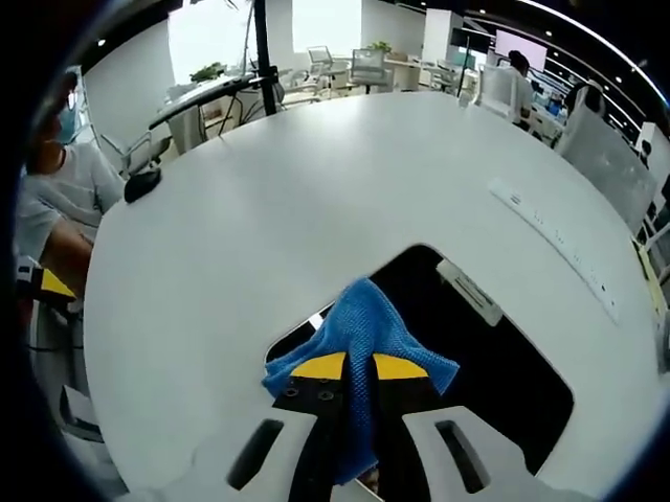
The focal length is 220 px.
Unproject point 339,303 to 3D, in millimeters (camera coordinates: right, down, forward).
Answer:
(-4, 29, 130)

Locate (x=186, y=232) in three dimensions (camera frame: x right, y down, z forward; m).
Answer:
(-0.185, -0.026, 0.207)

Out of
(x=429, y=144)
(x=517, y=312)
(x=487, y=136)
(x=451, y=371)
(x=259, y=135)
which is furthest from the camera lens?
(x=487, y=136)

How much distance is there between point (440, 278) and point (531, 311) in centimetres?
10.6

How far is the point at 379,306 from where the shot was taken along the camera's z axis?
12.7 centimetres

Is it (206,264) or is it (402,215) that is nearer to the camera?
(206,264)

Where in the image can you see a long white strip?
(558, 241)

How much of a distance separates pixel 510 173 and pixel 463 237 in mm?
236

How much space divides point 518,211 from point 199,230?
40.4 cm

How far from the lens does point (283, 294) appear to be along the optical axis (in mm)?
166

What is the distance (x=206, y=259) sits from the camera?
0.607 feet

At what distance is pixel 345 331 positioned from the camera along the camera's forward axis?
0.119m

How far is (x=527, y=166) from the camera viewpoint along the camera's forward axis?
327 mm

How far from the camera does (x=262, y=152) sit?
1.007 ft

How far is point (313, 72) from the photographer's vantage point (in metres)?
2.809

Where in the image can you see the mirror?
(492, 356)

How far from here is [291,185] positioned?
9.78 inches

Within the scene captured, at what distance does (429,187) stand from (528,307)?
0.178m

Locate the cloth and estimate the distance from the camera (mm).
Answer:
(360,340), 114 mm

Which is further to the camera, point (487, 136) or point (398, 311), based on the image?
point (487, 136)
